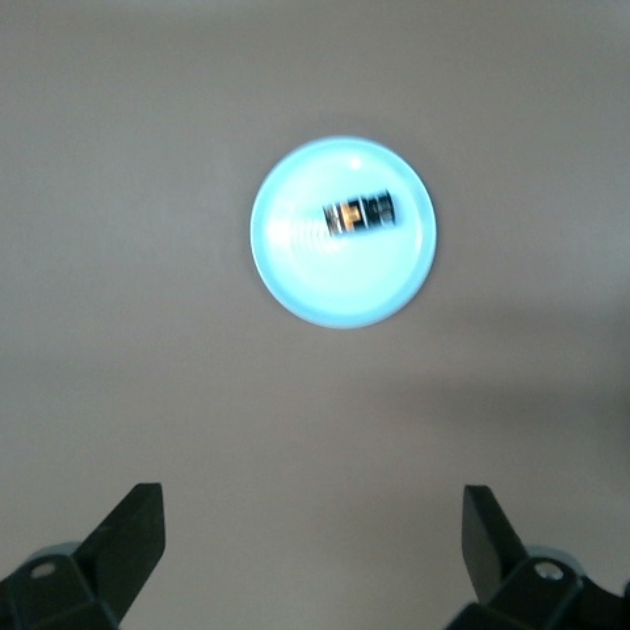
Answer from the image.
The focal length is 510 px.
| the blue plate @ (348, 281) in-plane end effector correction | right: 1.3cm, then up: 7.0cm |
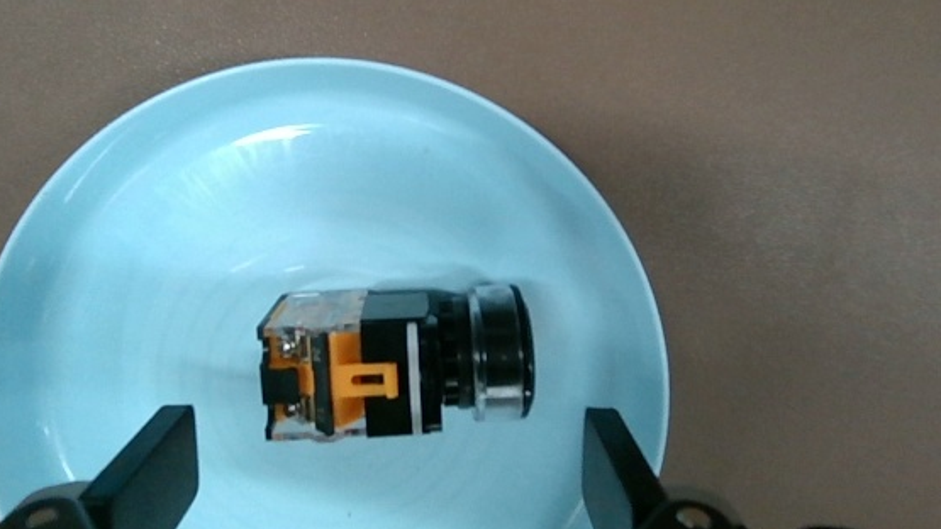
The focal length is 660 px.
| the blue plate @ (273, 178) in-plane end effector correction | left: 3.3cm, then up: 6.5cm |
